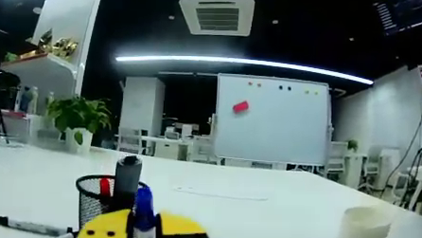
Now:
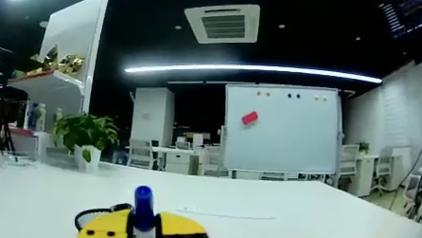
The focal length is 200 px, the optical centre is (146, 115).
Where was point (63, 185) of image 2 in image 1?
[56, 165]
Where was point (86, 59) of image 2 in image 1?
[80, 44]
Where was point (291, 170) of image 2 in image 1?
[280, 160]
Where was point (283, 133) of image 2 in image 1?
[273, 123]
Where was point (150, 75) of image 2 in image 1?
[142, 64]
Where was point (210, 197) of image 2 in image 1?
[202, 180]
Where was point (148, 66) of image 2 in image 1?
[139, 56]
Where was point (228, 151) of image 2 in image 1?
[218, 138]
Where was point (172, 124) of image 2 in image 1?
[161, 115]
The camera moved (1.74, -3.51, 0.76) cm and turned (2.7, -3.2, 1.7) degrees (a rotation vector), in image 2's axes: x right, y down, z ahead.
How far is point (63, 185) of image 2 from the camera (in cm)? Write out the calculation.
In image 1: (56, 165)
Lens distortion: too large to triangulate
Depth by eye ≈ 64.5 cm
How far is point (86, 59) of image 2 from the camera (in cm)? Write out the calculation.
In image 1: (80, 44)
Lens distortion: too large to triangulate
Depth by eye ≈ 136.8 cm
